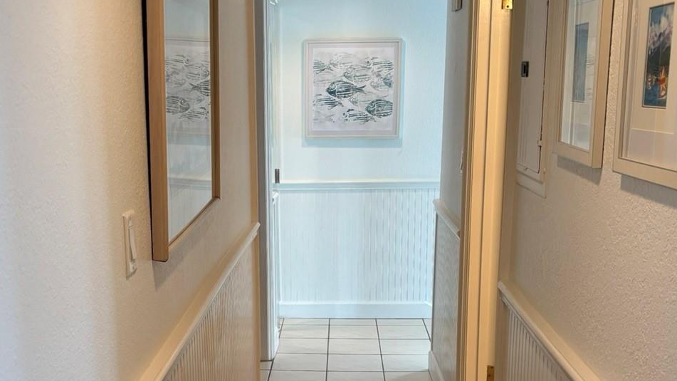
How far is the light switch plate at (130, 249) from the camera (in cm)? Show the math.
Edge pixels: (128, 211), (132, 277)
True size ≈ 12.5 cm
Apparent size = √((132 - 128)² + (277 - 211)²) = 66 px
Focal length ≈ 850 px
Depth = focal length · true size / apparent size = 850 · 12.5 / 66 = 161.0 cm
